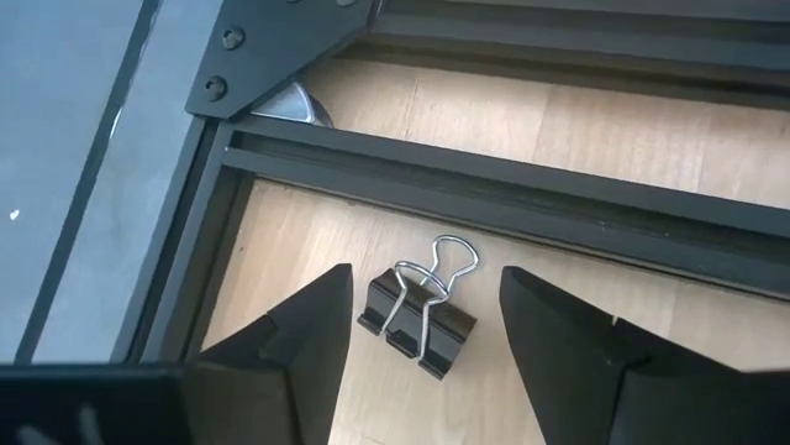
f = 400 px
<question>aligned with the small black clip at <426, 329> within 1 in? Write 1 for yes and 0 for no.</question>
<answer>1</answer>
